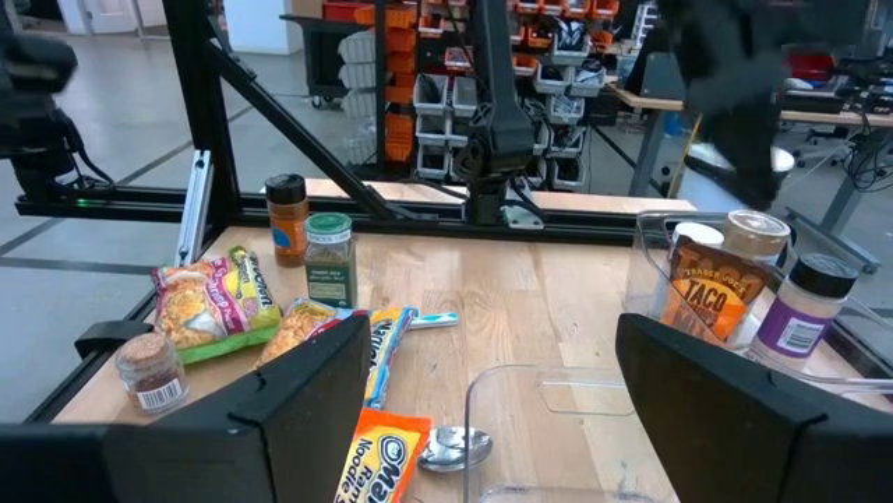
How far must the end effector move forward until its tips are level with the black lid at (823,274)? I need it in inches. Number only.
10.3
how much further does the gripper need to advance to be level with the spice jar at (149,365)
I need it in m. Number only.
0.191
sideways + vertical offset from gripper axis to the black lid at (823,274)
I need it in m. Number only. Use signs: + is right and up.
+0.315, -0.097
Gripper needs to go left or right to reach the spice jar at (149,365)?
left
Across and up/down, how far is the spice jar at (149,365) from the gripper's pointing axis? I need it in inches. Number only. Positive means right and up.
-9.4, -5.6
